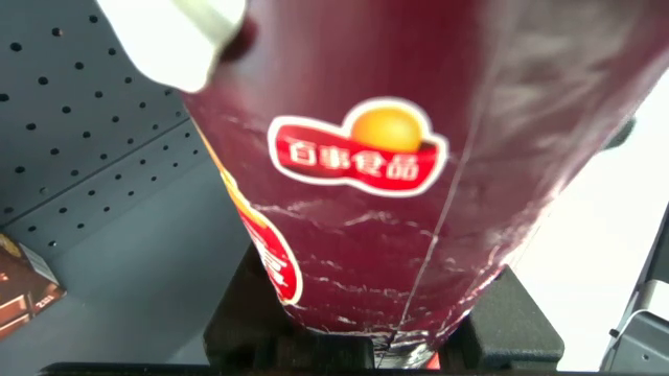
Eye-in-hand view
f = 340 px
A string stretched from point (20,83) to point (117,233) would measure 5.6 in.
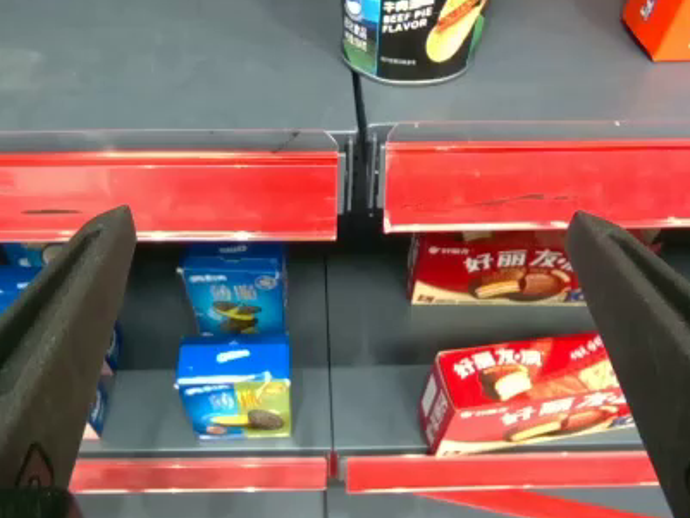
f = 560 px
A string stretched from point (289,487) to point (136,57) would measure 17.3 in.
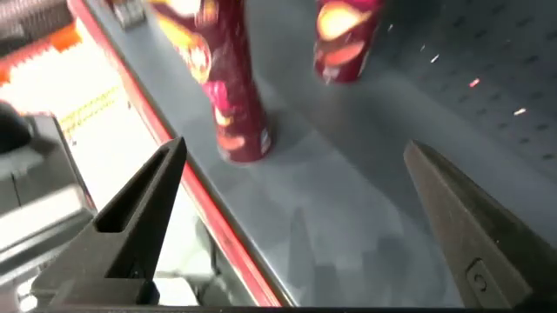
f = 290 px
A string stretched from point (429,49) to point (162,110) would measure 13.6 in.
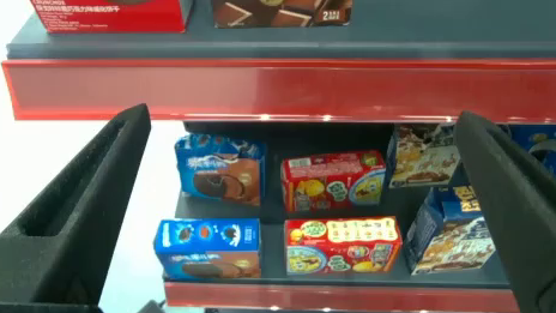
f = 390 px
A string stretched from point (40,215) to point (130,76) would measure 6.7 in.
